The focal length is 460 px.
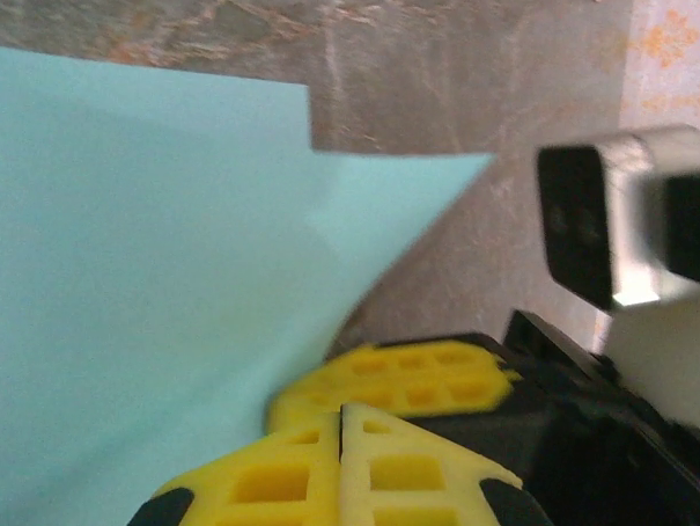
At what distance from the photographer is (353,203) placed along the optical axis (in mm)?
143

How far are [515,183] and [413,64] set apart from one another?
0.13m

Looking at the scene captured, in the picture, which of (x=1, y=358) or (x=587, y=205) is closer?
(x=1, y=358)

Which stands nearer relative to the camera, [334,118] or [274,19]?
[274,19]

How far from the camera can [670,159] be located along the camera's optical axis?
101mm

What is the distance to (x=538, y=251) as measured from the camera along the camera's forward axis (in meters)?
0.32

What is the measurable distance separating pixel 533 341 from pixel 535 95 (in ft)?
0.59

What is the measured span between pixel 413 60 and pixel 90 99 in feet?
0.37

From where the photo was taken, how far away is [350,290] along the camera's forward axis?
0.485ft

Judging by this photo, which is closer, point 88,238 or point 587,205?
point 88,238

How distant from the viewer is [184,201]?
0.316 ft

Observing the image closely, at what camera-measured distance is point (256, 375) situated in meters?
0.12

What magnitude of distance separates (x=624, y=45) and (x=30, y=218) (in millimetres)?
576

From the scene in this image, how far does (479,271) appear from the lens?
0.24 meters

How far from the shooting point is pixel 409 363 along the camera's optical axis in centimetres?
13.6

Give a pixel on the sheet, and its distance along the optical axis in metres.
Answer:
(130, 271), 0.089 metres

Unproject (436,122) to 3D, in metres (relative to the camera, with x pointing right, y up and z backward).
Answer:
(0.034, 0.055, -0.179)

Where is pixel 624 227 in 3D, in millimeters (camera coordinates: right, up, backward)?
(62, 8, -103)
